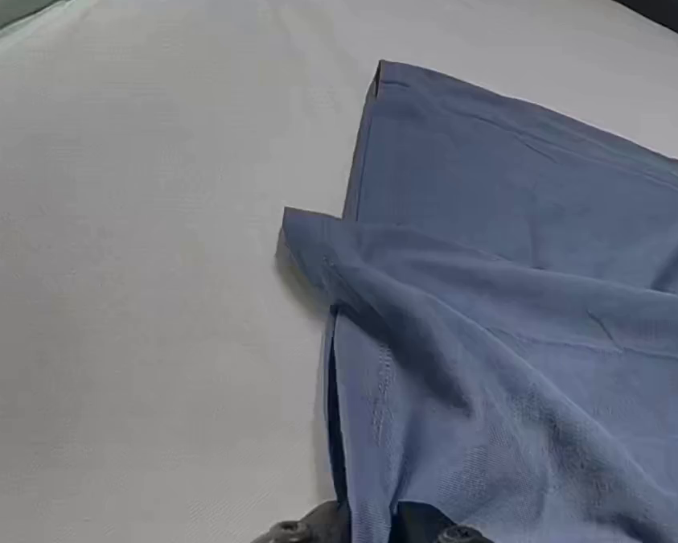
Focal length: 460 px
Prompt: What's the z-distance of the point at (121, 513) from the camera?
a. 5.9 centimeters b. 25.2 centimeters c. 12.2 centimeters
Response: c.

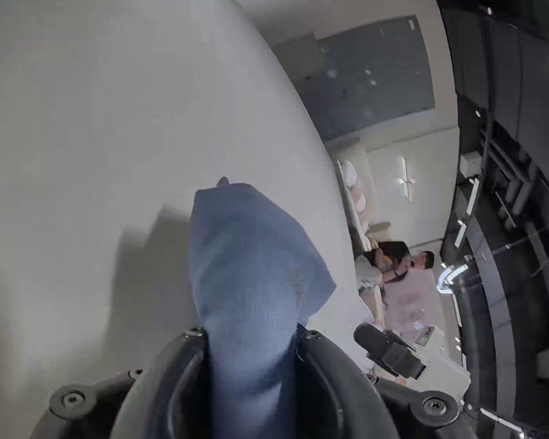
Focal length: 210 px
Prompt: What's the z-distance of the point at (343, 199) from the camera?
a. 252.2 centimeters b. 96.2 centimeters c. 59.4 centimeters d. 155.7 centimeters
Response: a.

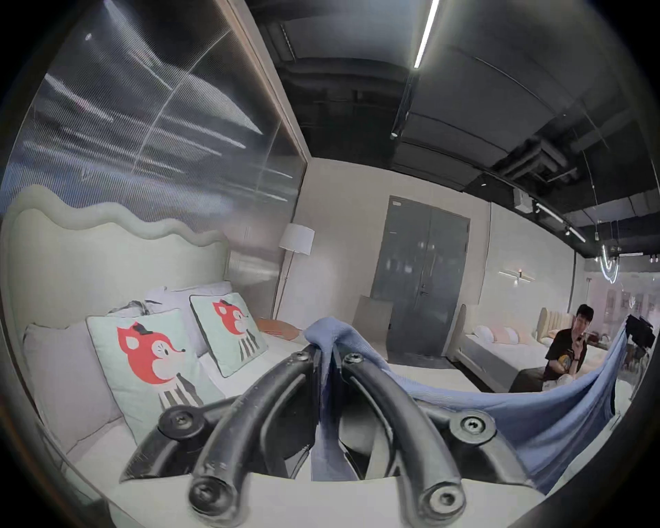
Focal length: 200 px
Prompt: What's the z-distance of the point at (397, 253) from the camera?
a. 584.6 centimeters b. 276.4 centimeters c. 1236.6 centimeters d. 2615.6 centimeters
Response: b.

